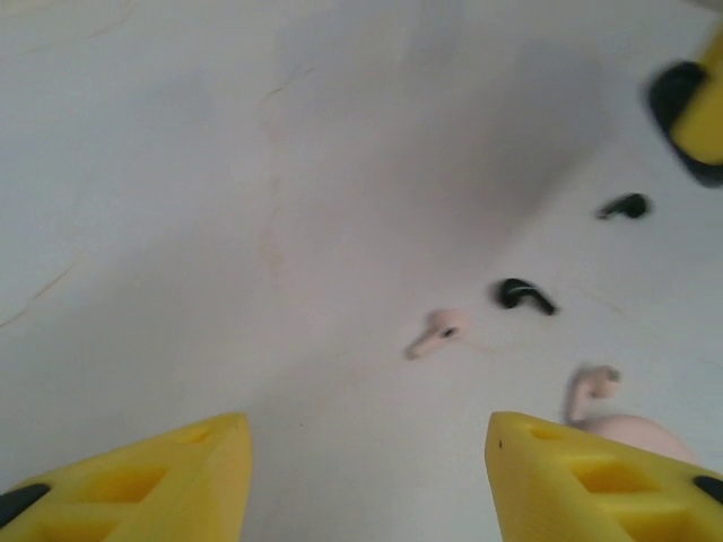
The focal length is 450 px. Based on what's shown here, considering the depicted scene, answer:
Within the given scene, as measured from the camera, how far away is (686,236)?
0.28m

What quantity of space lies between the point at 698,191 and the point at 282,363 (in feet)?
0.99

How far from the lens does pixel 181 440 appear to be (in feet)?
0.26

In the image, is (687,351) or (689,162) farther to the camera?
(687,351)

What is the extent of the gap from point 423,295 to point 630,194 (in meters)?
0.16

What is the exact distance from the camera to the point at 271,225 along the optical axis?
0.26 meters

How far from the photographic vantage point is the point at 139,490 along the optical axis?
0.237 ft

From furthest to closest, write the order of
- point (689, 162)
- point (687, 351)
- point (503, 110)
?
point (503, 110), point (687, 351), point (689, 162)

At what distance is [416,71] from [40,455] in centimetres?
35.2

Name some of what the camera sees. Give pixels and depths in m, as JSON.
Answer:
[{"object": "pink case", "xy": [644, 435], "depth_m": 0.183}, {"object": "worktop", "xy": [170, 169], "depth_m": 0.279}]

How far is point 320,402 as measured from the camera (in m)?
0.20

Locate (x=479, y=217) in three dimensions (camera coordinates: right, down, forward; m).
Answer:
(0.073, -0.032, 0.276)

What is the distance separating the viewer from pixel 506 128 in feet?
1.08

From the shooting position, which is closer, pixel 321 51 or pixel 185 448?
pixel 185 448

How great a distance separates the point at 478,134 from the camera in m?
0.32

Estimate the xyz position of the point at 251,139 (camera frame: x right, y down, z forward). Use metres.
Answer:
(-0.076, -0.088, 0.302)

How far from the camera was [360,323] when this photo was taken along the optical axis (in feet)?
0.74

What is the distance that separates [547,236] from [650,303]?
0.07 m
